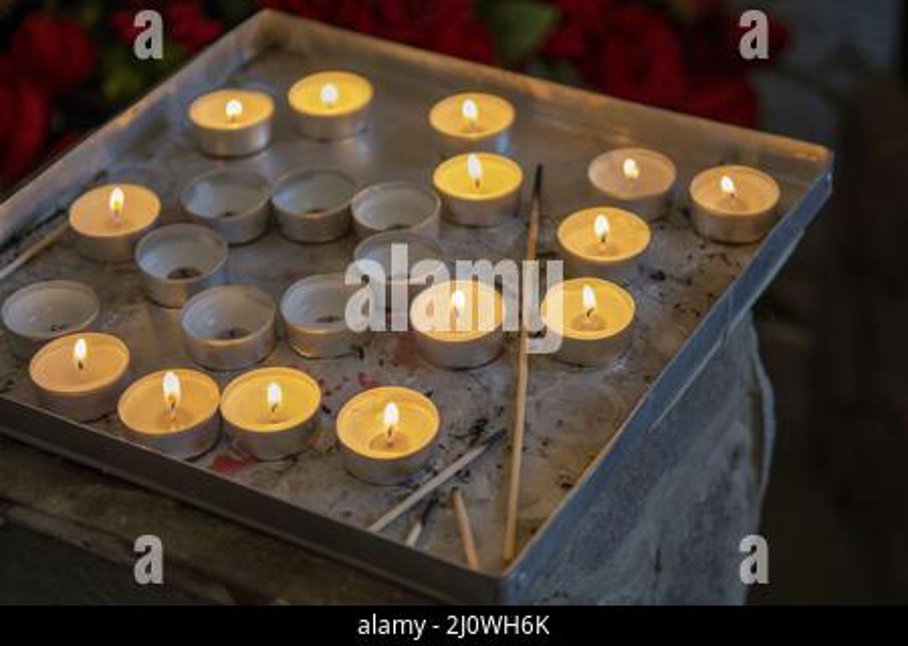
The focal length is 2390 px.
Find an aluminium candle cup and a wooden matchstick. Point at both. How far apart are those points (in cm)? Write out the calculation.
Aluminium candle cup: at (370, 428), depth ≈ 94.0 cm
Wooden matchstick: at (519, 390), depth ≈ 94.7 cm
Gap across the image ≈ 6.1 cm
Depth gap = 94.7 - 94.0 = 0.7 cm
Straight-line distance = √(gap across the image² + depth gap²) = √(6.1² + 0.7²) = 6.1 cm
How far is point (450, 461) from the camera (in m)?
0.927
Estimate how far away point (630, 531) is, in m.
1.002
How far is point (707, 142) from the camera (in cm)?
108.3
